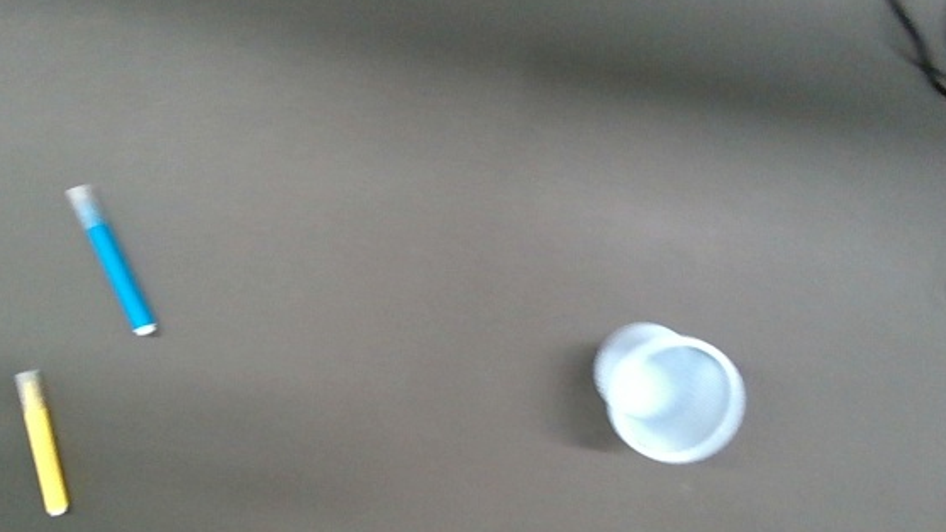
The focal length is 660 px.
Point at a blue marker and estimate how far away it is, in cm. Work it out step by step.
Location: (89, 210)
Edges: (76, 186), (148, 334)
Span in pixels = √((148 - 76)² + (334 - 186)²) = 165 px
True span ≈ 13.7 cm
Depth = focal length · true span / span in pixels = 660 · 13.7 / 165 = 54.8 cm
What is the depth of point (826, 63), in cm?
50.8
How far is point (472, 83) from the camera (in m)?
0.522
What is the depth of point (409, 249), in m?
0.547
